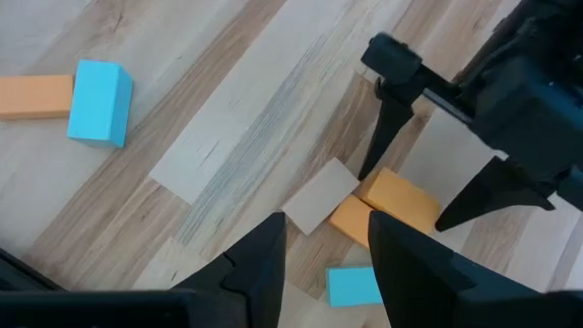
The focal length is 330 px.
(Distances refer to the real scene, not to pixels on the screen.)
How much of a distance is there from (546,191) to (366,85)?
0.545 ft

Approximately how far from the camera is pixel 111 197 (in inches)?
10.51

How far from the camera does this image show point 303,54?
0.307m

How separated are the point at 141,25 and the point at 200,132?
0.357 ft

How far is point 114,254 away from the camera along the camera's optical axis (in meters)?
0.261

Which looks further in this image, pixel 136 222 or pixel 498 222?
pixel 498 222

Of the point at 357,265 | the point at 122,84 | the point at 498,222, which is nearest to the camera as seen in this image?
the point at 122,84

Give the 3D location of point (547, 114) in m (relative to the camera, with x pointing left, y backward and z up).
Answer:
(-0.124, -0.155, 0.024)

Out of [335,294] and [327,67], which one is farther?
[327,67]

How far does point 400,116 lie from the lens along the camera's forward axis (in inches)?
9.08

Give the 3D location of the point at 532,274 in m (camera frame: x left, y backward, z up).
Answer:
(-0.228, -0.303, -0.105)

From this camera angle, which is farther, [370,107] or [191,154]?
[370,107]

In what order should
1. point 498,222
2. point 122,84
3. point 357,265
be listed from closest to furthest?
1. point 122,84
2. point 357,265
3. point 498,222

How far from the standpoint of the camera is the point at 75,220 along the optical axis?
261 millimetres

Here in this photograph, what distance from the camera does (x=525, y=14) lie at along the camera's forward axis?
196mm

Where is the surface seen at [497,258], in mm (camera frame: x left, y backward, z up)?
(-193, -301, -88)

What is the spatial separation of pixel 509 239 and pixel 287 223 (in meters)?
0.212

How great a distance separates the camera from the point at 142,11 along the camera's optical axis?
11.54 inches

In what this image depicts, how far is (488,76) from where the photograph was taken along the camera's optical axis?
0.637ft

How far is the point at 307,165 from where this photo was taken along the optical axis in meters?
0.292

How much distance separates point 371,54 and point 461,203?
0.141 metres

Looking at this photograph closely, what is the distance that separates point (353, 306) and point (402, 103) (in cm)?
17.4

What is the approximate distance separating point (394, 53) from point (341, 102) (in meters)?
0.103
